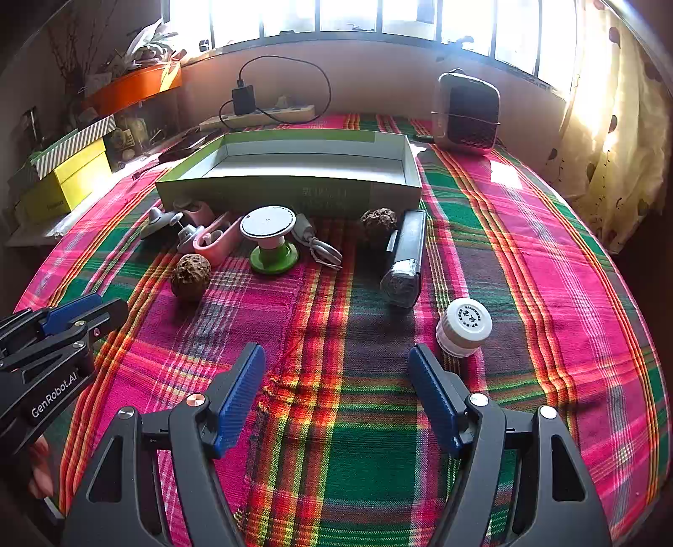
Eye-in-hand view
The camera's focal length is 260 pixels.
The spot at pixel 460,436 is it farther from camera than the spot at pixel 346,136? Reply YES or NO.
Answer:
NO.
Which is farther out, the spot at pixel 317,471 or the spot at pixel 234,356?
Answer:
The spot at pixel 234,356.
is the camera less than 20 centimetres away from the spot at pixel 361,389
Reply YES or NO.
Answer:
YES.
Tell me: the spot at pixel 472,181 or the spot at pixel 391,102, which is nearer the camera?
Answer:
The spot at pixel 472,181.
how far away is the spot at pixel 317,471 from the spot at pixel 234,356
Answer:
Approximately 6.9 centimetres.
Find the distance between the spot at pixel 460,436 and the spot at pixel 346,136.
Answer:
Approximately 30.9 centimetres.
